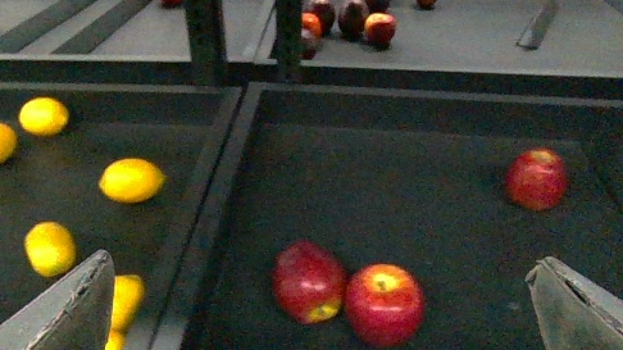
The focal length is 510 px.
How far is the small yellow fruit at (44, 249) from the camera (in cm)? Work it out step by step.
True size ≈ 5.7 cm
Opposite edges: (26, 249), (74, 249)
Apparent size = 74 - 26 = 48 px
Depth = focal length · true size / apparent size = 510 · 5.7 / 48 = 60.6 cm
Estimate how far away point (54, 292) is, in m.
0.08
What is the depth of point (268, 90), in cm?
91.0
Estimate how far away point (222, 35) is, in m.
0.88
